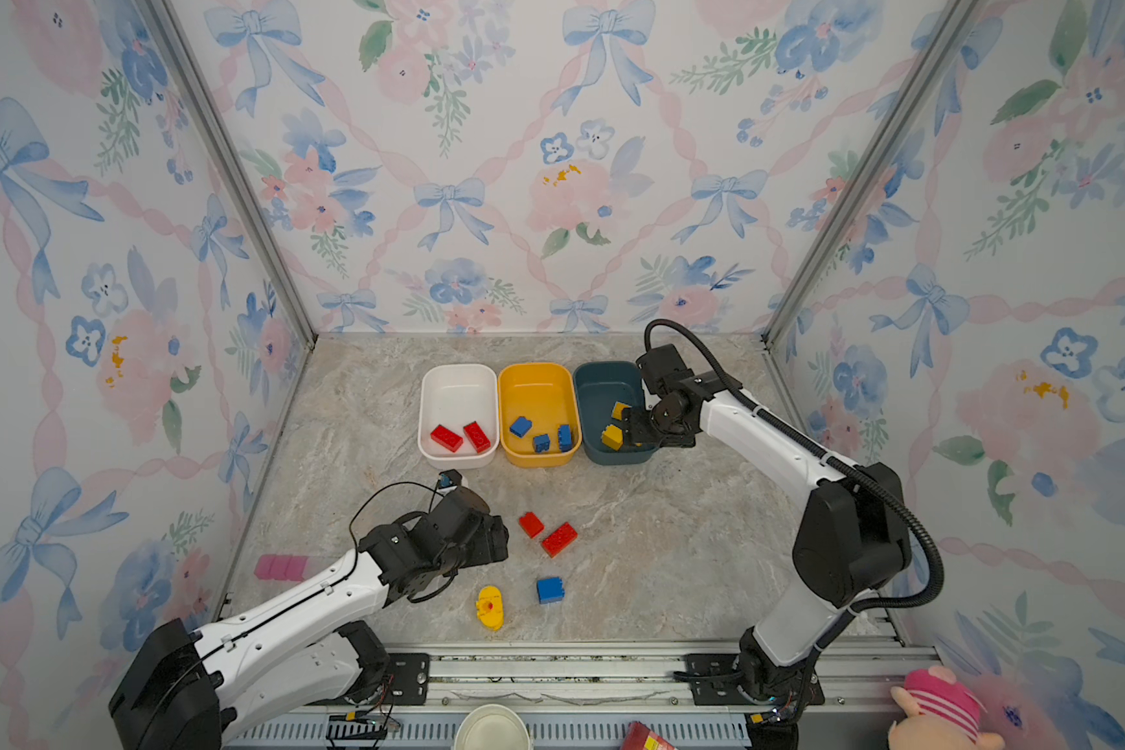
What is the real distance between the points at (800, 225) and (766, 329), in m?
0.302
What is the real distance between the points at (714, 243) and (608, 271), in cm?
23.3
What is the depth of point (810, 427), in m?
1.121
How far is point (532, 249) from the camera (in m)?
1.076
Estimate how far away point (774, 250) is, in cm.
107.7
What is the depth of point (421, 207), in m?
1.000
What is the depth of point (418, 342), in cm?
121.5
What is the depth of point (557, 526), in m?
0.911
